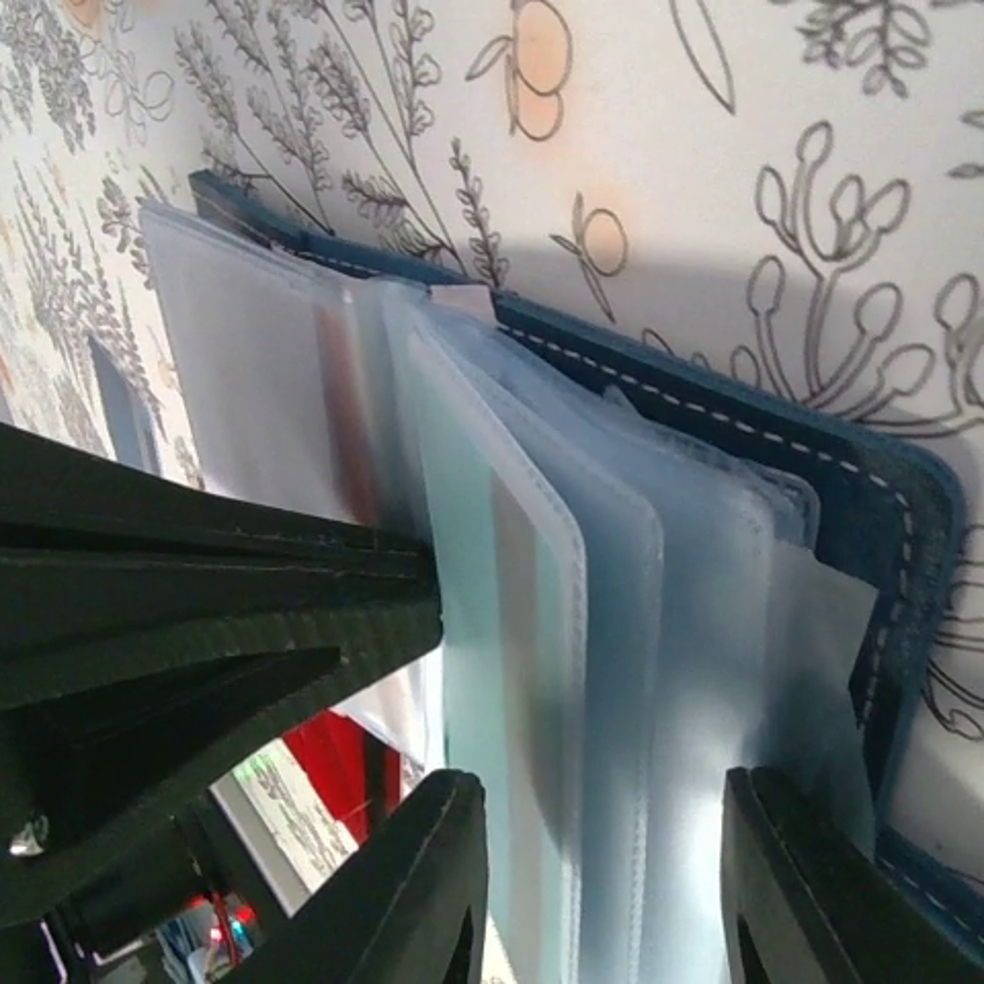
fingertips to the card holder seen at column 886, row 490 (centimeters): 4.6
